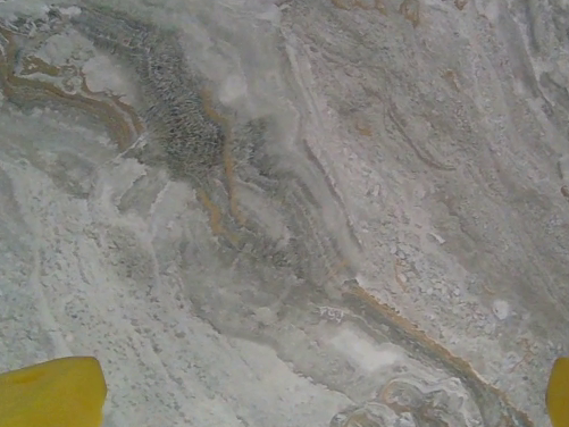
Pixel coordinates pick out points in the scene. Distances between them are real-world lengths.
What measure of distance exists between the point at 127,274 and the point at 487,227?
0.180 m

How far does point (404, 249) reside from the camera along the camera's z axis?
21.9 centimetres

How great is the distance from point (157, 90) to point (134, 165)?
35 millimetres

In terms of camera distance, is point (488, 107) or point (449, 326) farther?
point (488, 107)

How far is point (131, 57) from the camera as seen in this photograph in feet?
0.648

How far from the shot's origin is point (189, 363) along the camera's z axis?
0.189m

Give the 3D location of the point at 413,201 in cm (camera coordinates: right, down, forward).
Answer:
(6.6, -0.6, 22.4)

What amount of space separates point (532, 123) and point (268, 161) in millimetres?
159

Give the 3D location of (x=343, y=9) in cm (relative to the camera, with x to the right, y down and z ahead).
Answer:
(3.0, -10.4, 22.6)

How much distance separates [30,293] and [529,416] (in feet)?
0.809

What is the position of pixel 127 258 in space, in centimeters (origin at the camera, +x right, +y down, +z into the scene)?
(-6.4, 1.8, 18.8)

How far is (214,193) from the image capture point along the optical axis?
20.0cm

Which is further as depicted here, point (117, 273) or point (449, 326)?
point (449, 326)

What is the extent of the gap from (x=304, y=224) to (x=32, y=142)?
11.7cm

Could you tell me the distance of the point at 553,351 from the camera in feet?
0.771

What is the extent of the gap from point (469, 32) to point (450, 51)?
0.019 m

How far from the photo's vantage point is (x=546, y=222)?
0.244 meters

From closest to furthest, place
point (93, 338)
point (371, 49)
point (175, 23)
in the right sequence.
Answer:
point (93, 338) < point (175, 23) < point (371, 49)

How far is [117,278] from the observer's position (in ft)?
0.612

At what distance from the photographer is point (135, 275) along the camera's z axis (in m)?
0.188

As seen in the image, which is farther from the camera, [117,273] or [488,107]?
[488,107]

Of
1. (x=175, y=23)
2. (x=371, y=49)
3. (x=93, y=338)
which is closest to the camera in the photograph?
(x=93, y=338)

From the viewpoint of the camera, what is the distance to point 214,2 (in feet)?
0.687
